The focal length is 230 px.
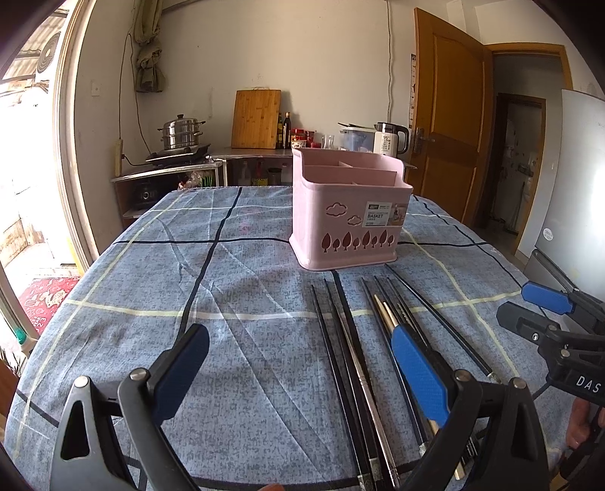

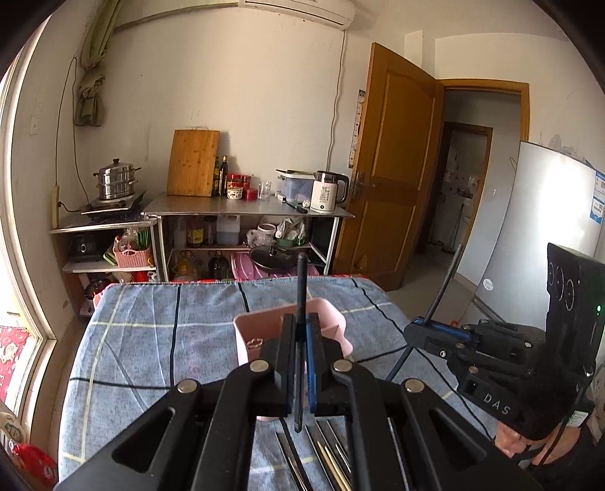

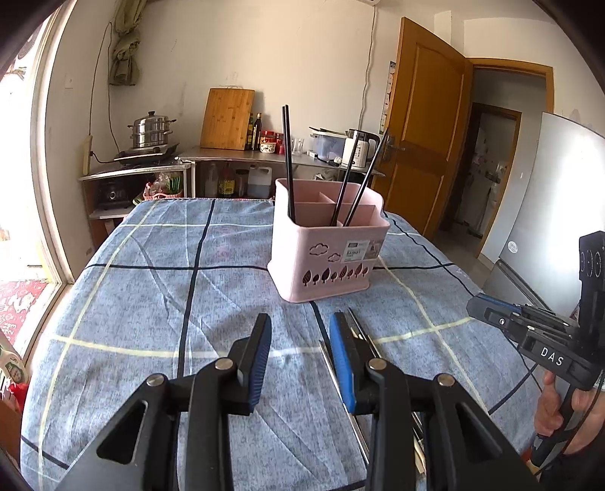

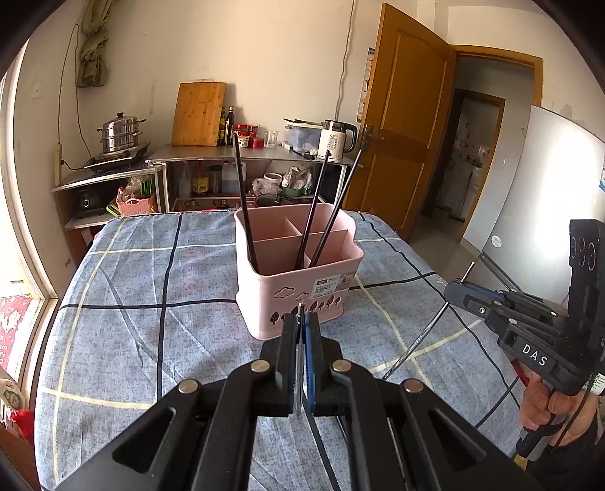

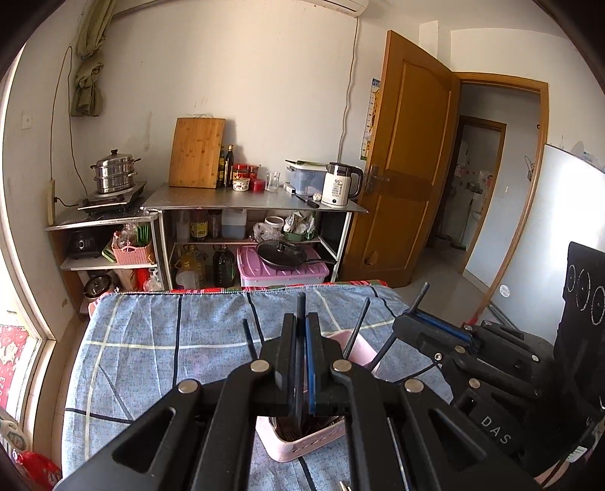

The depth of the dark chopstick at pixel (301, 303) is 138 millimetres.
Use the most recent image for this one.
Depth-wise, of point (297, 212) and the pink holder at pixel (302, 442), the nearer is the pink holder at pixel (302, 442).
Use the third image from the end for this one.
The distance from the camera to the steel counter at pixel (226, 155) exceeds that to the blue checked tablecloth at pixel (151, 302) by 907 millimetres.
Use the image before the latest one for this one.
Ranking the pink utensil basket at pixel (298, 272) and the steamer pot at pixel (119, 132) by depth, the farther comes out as the steamer pot.
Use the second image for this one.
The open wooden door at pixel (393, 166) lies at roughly 1427 millimetres from the camera.
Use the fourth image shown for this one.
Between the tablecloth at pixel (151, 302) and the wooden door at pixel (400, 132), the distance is 1655 millimetres.
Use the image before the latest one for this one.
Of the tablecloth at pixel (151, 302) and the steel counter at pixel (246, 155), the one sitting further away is the steel counter.
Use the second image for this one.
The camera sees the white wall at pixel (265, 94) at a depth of 1260 millimetres.
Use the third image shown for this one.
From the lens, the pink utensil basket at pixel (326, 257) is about 288 millimetres away.
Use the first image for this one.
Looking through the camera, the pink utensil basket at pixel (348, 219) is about 267 millimetres away.
